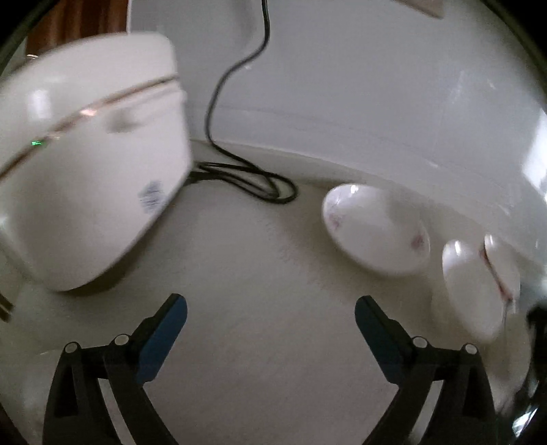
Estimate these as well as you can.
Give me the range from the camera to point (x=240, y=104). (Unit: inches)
10.2 inches
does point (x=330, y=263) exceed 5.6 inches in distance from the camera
yes
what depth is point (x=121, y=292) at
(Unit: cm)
16.7 centimeters
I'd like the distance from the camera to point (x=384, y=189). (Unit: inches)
11.3 inches
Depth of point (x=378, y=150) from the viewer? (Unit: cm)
25.4 centimeters
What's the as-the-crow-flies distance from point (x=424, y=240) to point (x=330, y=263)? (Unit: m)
0.147 meters
